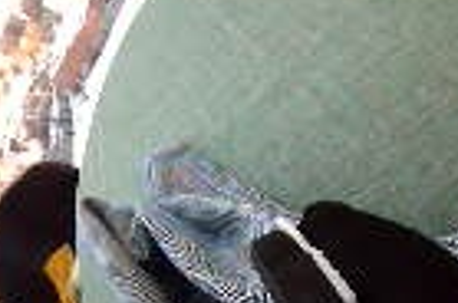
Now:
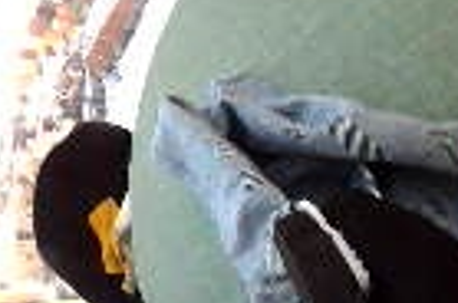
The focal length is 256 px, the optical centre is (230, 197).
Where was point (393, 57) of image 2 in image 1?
[359, 136]
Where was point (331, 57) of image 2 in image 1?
[283, 130]
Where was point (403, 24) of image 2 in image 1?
[374, 90]
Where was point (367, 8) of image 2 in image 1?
[330, 65]
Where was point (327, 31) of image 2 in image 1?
[281, 94]
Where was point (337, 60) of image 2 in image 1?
[291, 135]
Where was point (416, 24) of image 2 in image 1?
[391, 91]
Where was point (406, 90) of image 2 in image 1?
[372, 183]
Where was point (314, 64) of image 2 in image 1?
[264, 137]
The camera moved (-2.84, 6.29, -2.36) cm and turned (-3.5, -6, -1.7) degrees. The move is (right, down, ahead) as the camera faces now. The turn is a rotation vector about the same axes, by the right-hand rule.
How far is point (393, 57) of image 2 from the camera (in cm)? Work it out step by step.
In image 1: (359, 136)
Lens distortion: too large to triangulate
Depth by eye ~ 15.7 cm
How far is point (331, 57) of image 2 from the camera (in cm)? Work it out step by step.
In image 1: (283, 130)
Lens distortion: too large to triangulate
Depth by eye ~ 19.2 cm
